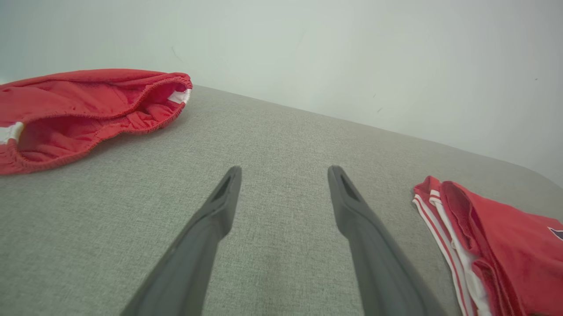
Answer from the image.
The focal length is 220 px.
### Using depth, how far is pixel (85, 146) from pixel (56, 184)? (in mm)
45 millimetres

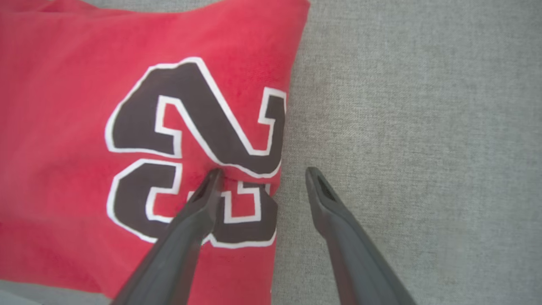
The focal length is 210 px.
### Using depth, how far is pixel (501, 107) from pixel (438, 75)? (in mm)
39 millimetres

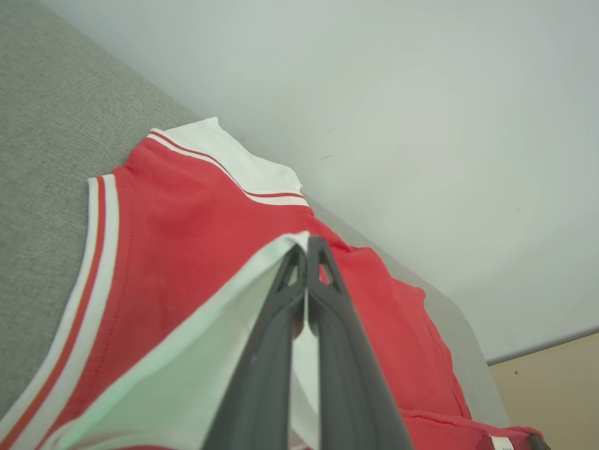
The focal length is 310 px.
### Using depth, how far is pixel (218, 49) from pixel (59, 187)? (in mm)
310 millimetres

